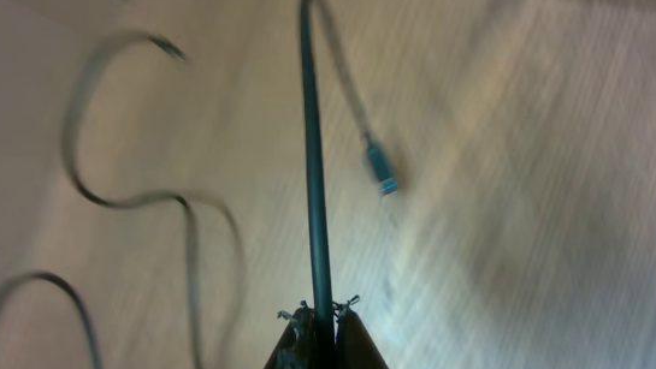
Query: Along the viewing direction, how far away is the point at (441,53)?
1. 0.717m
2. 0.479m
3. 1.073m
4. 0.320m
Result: 4. 0.320m
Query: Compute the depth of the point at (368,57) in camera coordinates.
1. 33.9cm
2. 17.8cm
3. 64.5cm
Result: 1. 33.9cm
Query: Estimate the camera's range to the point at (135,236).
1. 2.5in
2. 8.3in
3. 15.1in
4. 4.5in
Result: 3. 15.1in
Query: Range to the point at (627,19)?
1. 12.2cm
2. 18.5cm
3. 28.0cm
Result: 3. 28.0cm
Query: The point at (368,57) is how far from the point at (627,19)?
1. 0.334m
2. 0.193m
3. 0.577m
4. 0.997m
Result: 2. 0.193m
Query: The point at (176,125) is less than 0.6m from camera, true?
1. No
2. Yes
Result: 2. Yes
